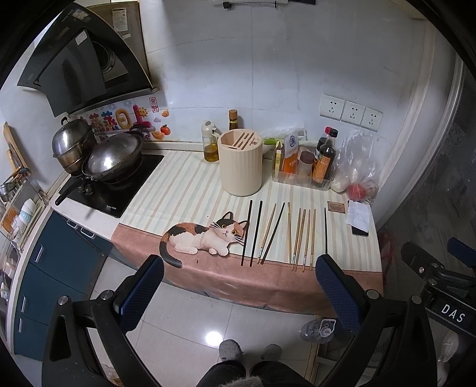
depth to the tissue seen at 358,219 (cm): 57.5
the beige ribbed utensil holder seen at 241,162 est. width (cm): 14.1
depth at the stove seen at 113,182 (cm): 66.8
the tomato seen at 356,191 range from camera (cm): 60.2
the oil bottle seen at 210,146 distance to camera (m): 0.755
